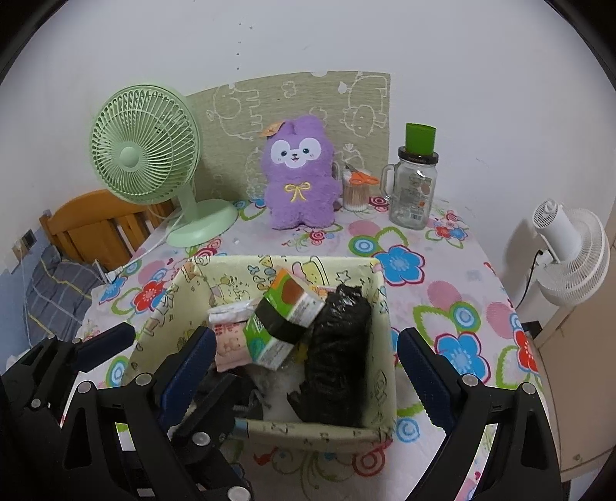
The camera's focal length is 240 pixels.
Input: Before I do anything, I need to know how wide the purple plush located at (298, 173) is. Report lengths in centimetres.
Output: I'd estimate 12.5 cm.
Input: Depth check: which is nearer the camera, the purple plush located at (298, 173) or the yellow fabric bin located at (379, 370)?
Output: Going with the yellow fabric bin.
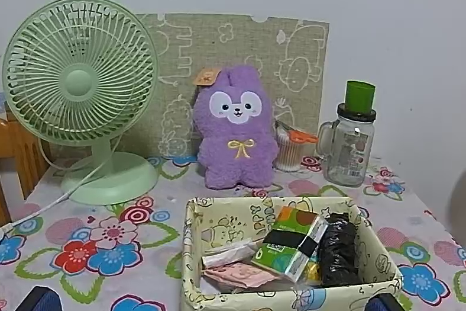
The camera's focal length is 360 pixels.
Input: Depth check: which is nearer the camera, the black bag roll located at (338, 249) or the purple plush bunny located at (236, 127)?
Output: Going with the black bag roll.
